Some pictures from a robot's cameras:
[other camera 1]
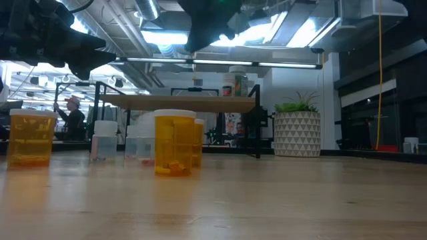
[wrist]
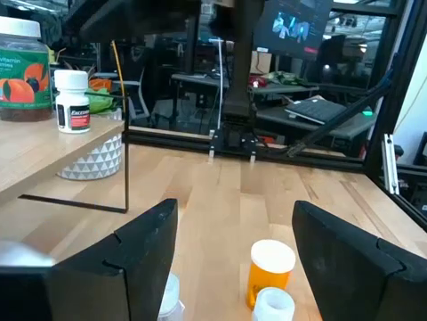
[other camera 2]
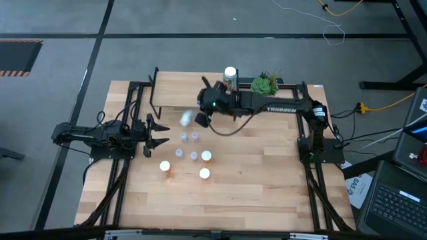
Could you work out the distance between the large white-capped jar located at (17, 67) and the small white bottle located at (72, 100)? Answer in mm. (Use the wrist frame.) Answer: 81
